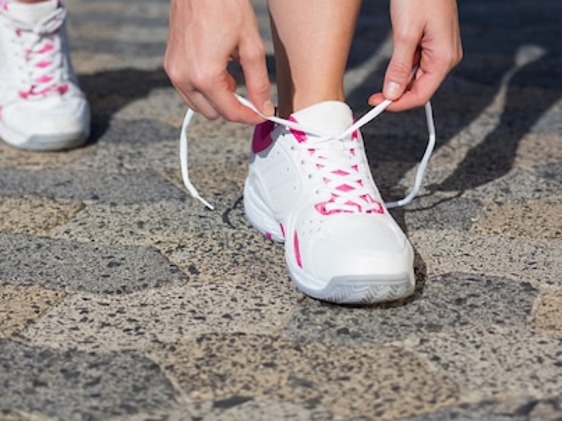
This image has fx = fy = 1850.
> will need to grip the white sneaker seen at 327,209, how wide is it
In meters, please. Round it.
About 0.1 metres.
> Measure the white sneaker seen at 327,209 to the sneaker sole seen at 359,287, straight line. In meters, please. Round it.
About 0.1 metres.
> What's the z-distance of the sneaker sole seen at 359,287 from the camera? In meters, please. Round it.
About 1.5 metres.
